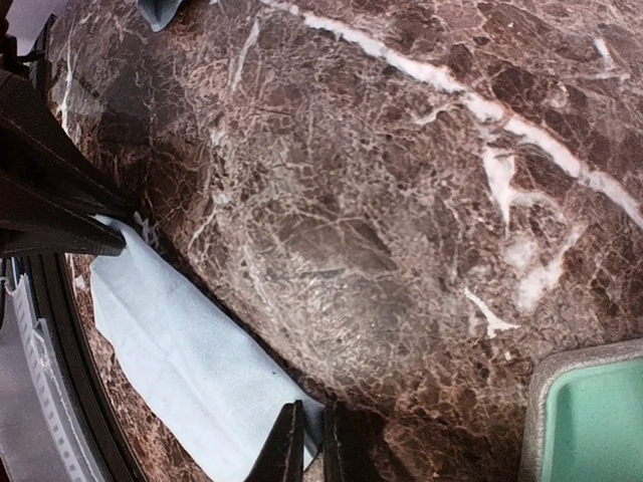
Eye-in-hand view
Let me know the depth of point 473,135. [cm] The camera sees point 473,135 at a depth of 8.4 centimetres.
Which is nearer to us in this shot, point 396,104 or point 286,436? Between point 286,436 and point 396,104, the nearer to the camera turns out to be point 286,436.
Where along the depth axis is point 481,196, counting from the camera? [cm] Along the camera's viewing axis, point 481,196 is 8.2 centimetres out.
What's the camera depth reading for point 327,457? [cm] Along the camera's viewing axis, point 327,457 is 9.0 centimetres out.
